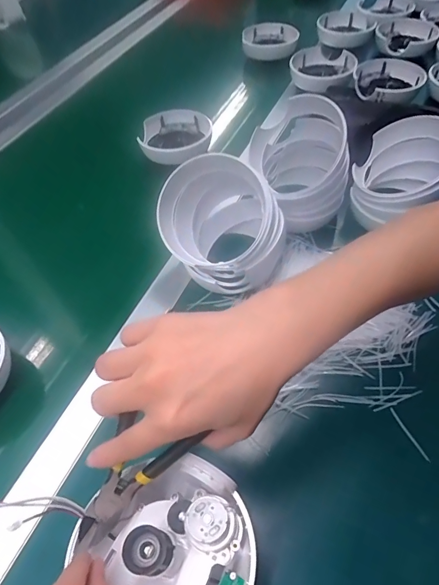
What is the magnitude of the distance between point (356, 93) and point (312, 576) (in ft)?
2.33

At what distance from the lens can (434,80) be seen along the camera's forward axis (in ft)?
2.14

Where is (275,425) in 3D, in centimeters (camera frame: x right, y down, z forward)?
(5.4, 12.9, 35.4)

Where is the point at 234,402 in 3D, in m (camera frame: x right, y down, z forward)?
(0.009, 0.061, 0.203)

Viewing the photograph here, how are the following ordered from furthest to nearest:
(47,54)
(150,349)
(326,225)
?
(47,54) > (326,225) > (150,349)

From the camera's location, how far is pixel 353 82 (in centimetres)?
67.9

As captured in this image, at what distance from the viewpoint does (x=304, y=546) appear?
1.034ft

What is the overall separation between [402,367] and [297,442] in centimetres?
13.2

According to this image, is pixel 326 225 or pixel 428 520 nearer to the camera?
pixel 428 520

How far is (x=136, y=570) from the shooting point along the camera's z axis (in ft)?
0.63

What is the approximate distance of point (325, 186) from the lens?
1.522ft

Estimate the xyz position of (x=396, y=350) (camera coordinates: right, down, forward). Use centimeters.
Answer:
(18.5, 6.2, 38.7)

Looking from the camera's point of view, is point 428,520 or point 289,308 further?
point 428,520

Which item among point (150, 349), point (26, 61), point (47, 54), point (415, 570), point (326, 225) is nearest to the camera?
point (150, 349)

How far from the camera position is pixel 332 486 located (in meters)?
0.34

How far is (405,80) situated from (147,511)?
0.80 m

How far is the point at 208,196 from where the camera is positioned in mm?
485

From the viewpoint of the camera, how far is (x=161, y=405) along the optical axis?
0.19 m

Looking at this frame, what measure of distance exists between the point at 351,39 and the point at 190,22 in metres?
0.55

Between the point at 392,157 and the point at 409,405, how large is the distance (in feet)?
1.11

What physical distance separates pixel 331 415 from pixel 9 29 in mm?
1255

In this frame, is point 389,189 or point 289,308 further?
point 389,189

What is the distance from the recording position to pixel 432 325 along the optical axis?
401 mm
